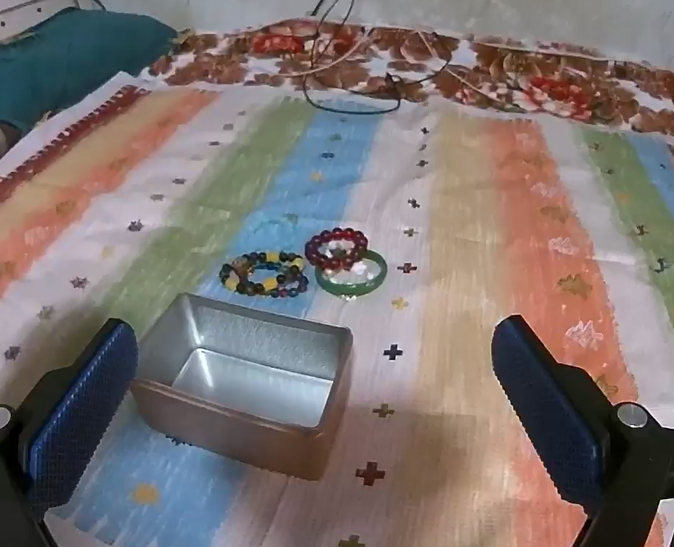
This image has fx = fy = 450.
The estimated depth of the spot at pixel (x=154, y=436) from the camera is 0.306 m.
The spot at pixel (x=164, y=304) appears at a camera distance of 0.412 m.
The range from the camera to the spot at pixel (x=298, y=358) is 0.347 m.
The distance between the lens and the spot at pixel (x=461, y=416) is 0.326 m.
